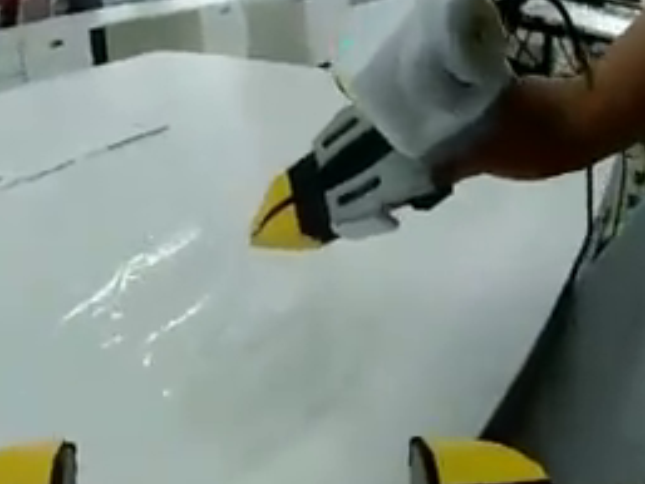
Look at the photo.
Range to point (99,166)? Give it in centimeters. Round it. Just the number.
62
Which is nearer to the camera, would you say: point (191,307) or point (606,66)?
point (606,66)
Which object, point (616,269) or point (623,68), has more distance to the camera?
point (616,269)
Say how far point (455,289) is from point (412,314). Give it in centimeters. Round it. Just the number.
5
